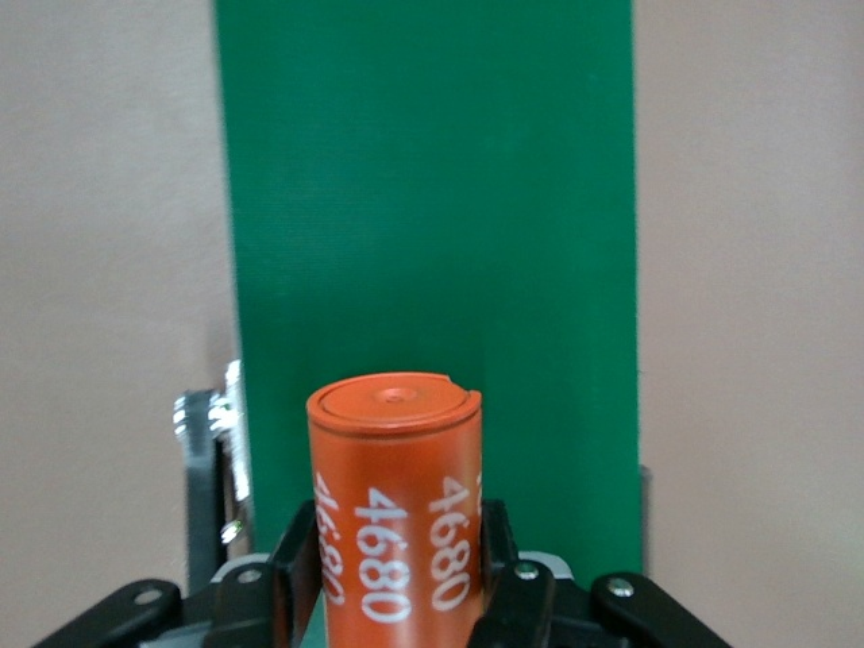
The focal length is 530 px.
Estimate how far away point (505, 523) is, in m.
0.14
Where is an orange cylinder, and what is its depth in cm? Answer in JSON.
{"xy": [394, 438], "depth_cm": 12.1}
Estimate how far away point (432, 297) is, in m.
0.18
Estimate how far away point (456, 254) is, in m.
0.18
